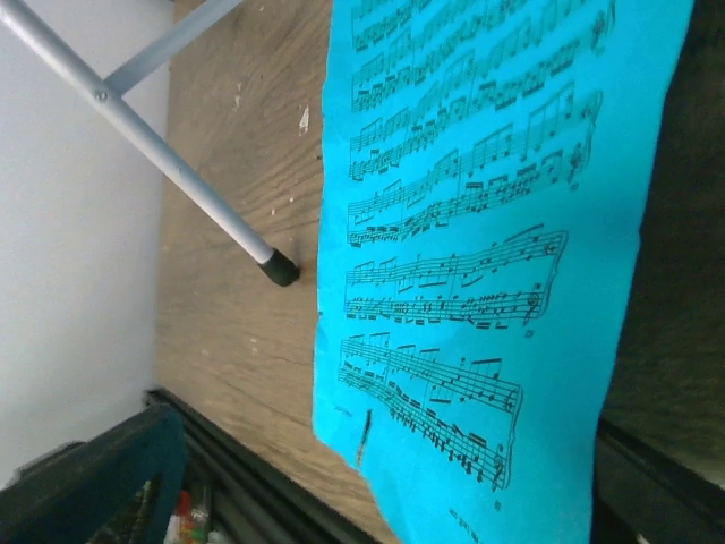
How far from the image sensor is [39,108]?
27.36 inches

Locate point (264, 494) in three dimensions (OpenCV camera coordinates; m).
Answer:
(-0.074, 0.173, 0.341)

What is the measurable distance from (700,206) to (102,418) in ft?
2.760

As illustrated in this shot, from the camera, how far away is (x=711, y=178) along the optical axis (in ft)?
0.391

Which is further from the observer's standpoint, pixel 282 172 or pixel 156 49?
pixel 282 172

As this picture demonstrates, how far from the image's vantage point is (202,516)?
16.77 inches

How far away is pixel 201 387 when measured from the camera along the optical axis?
0.493 m

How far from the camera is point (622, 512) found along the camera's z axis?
0.231ft

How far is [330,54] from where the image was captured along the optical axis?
0.922 feet

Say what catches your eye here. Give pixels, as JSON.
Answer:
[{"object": "printed sheet", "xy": [476, 249]}]

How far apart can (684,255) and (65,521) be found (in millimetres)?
151

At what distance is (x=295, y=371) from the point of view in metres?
0.312

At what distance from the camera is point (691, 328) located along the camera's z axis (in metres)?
0.121

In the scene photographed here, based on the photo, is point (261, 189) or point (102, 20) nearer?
point (261, 189)

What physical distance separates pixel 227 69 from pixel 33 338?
0.523 metres

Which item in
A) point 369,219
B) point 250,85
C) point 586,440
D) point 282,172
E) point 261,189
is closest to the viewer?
point 586,440

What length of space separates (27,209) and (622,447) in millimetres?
837

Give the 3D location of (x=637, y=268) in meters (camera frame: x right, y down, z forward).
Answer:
(0.084, -0.001, 0.133)
